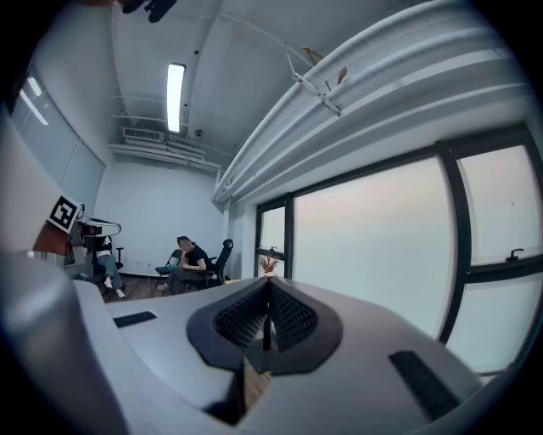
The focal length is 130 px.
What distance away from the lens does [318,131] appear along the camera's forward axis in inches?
35.64

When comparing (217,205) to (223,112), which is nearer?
(223,112)

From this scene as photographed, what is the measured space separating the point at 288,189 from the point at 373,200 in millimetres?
996

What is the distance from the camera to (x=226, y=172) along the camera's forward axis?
1675 millimetres

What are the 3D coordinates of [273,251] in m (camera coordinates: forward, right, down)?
(1.973, 0.029, 0.548)

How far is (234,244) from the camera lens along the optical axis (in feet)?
9.004

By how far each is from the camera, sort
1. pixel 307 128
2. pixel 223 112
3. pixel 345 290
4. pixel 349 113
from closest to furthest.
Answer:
pixel 349 113
pixel 307 128
pixel 345 290
pixel 223 112

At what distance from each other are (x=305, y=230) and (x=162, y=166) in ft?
11.494

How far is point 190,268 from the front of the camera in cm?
162.0

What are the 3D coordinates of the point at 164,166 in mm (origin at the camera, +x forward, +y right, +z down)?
(2478, -2639, -1250)

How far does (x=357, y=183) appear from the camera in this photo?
40.80 inches

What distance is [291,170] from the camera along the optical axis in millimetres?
1357

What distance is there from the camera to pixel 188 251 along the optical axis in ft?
5.540

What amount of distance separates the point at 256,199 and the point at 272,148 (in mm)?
1064

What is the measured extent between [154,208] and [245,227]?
7.267 ft

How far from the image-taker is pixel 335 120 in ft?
2.476

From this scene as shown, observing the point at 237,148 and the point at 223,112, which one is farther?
the point at 237,148

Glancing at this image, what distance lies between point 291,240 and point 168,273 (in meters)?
2.293

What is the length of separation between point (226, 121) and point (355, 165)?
2364 millimetres

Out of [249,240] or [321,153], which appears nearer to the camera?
[321,153]

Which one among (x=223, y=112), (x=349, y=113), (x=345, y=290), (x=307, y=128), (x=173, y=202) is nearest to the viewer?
(x=349, y=113)

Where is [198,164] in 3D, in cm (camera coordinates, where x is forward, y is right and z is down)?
(262.6, -171.4, -122.6)

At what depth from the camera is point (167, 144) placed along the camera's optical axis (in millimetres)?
2114
